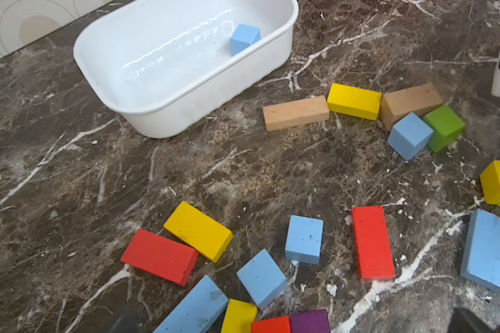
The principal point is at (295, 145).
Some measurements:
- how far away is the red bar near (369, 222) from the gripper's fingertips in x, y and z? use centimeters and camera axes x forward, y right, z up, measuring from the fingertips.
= (19.1, 6.9, -1.4)
